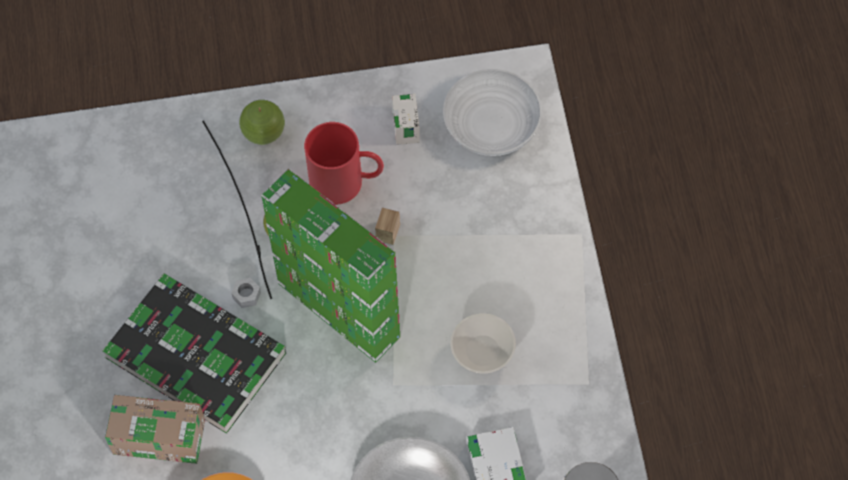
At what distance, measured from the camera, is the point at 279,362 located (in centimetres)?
281.3

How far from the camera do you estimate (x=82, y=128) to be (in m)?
3.01

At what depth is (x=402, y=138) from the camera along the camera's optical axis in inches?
116.84

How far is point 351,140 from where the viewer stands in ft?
9.49

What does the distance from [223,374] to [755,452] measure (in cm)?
115.1

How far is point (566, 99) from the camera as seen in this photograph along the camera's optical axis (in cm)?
380.5

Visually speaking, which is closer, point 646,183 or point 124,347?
point 124,347

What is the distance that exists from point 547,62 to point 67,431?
97.5 centimetres

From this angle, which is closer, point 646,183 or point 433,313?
point 433,313

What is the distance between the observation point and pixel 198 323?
9.241 feet

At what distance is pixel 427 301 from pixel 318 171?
260 mm

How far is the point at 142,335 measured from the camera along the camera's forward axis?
2.81 meters

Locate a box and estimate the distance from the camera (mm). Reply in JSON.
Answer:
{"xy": [155, 429], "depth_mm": 2691}

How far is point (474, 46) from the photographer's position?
12.687 feet

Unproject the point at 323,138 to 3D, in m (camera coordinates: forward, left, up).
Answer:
(2.907, 0.157, 0.159)

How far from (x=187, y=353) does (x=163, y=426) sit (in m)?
0.14

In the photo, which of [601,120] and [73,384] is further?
[601,120]

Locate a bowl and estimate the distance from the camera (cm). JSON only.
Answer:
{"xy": [492, 112], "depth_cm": 300.6}

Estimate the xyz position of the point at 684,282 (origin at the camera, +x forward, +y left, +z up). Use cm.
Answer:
(361.2, -50.6, -8.3)
